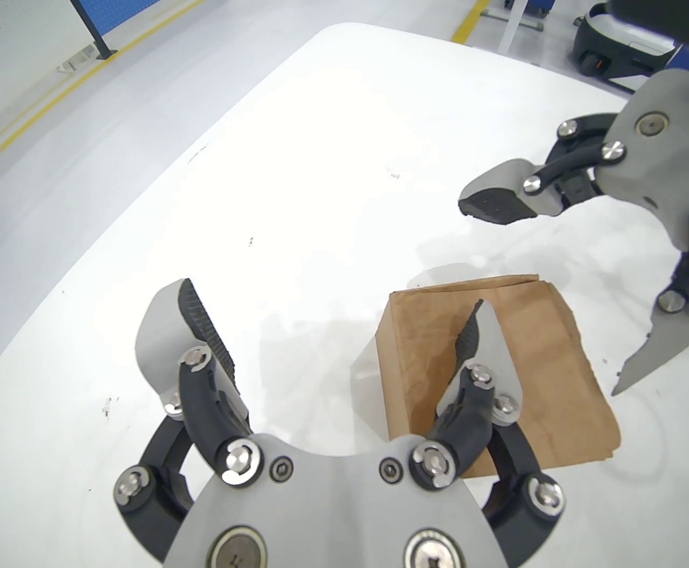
Is the point at (479, 242) at a shallower depth than the point at (140, 156)?
Yes.
distance from camera to the point at (143, 94)?
Approx. 5.1 feet.
Range to the point at (161, 80)?
Approx. 5.2 feet.
The point at (86, 154) closer than 2 feet to the lens?
No.
For my depth test, please say which of the point at (463, 149) and the point at (359, 423) is the farther object.
The point at (463, 149).
